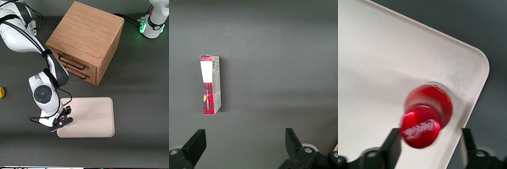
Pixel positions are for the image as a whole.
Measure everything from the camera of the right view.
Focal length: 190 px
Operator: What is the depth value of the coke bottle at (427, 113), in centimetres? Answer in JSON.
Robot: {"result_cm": 15.1}
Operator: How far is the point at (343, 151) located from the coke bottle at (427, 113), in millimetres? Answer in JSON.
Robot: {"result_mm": 234}
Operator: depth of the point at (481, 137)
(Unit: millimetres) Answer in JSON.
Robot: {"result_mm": 307}
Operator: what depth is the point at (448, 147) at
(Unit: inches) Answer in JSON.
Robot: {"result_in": 12.2}
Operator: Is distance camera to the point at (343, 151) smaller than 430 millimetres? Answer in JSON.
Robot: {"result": true}
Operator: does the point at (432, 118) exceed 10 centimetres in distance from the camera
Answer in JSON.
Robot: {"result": true}
